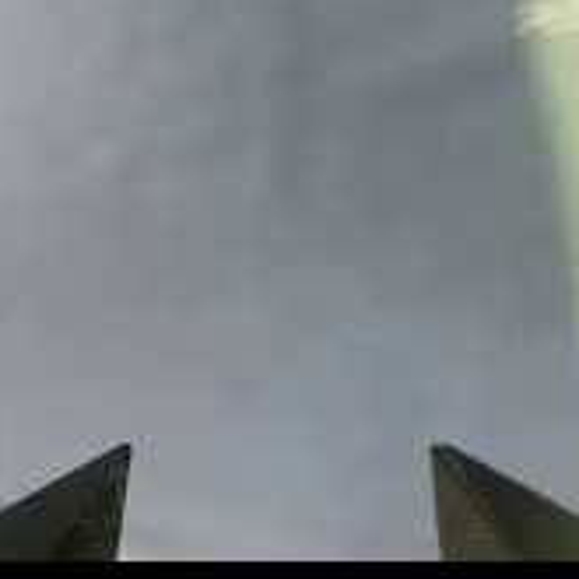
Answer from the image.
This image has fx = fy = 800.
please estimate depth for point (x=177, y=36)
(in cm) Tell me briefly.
Point (x=177, y=36) sits 26.8 centimetres from the camera.
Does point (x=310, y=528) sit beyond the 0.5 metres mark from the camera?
no
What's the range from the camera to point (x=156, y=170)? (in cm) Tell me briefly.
The estimated depth of point (x=156, y=170) from the camera is 29.2 centimetres.
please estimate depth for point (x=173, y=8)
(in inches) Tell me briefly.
Point (x=173, y=8) sits 10.4 inches from the camera.
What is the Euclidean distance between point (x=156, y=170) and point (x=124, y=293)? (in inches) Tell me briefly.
The straight-line distance between point (x=156, y=170) and point (x=124, y=293) is 2.3 inches.
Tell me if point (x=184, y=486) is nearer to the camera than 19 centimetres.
no
